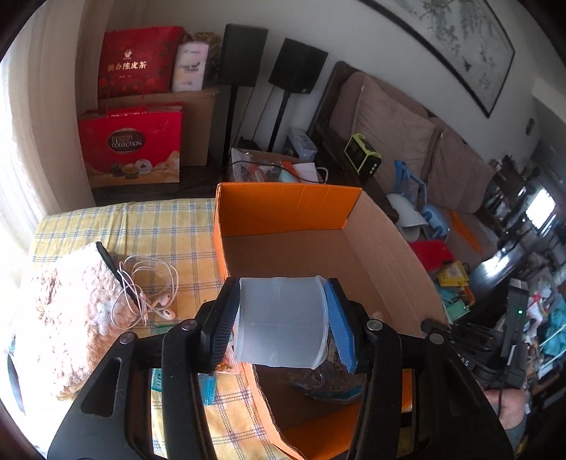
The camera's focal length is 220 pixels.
Question: Need depth of pixel column 133, row 130 from the camera. (Unit: centimeters)
Answer: About 43.9 cm.

Question: So how far away from us is pixel column 127, row 126 in this picture? (Unit: centimeters)
Answer: About 42.2 cm.

Question: If I'm looking through this camera, how far away is pixel column 103, row 179? (Unit: centimeters)
Answer: About 49.6 cm.

Question: Could you estimate how far pixel column 436, row 297 is from the camera? (Unit: centimeters)
Answer: About 23.4 cm.

Question: Is pixel column 185, row 103 in front of pixel column 206, row 395, as seen from the camera? (Y/N)
Answer: N.

Question: is pixel column 185, row 60 closer than 100 cm to the camera
(Y/N)
Answer: Y.

